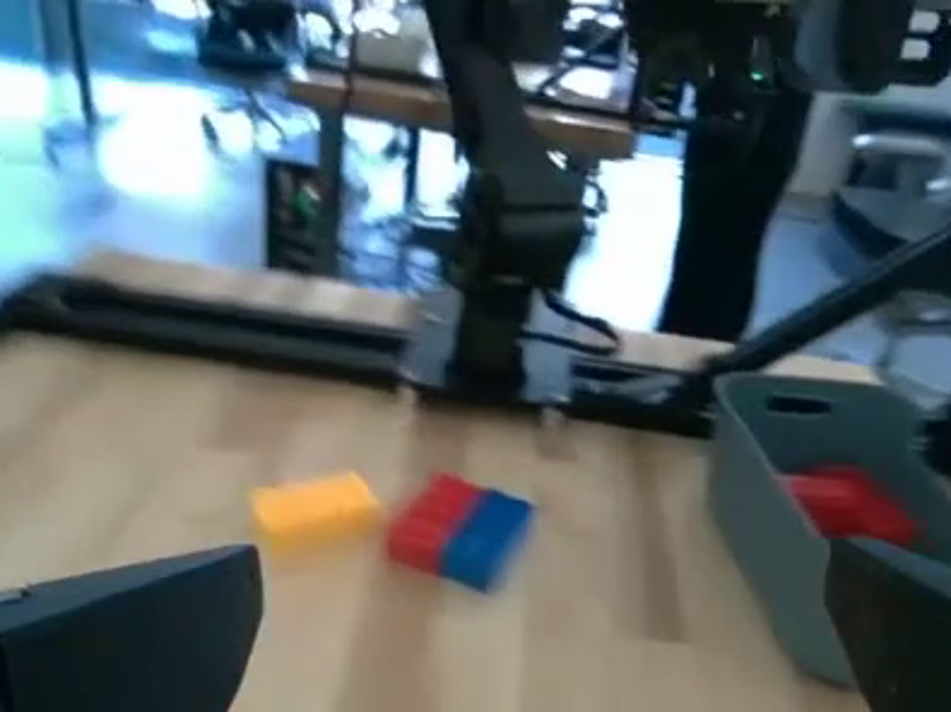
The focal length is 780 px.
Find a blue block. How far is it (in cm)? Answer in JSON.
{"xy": [489, 537], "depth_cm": 42.6}
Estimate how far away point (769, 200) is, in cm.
178.6
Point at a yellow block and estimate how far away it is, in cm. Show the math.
Location: (323, 508)
Edges: (257, 521), (373, 500)
Size in pixels = √((373 - 257)² + (521 - 500)²) = 118 px
True size ≈ 6.4 cm
Depth = focal length × true size / size in pixels = 780 × 6.4 / 118 = 42.3 cm
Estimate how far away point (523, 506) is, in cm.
45.1
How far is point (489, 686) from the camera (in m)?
0.362
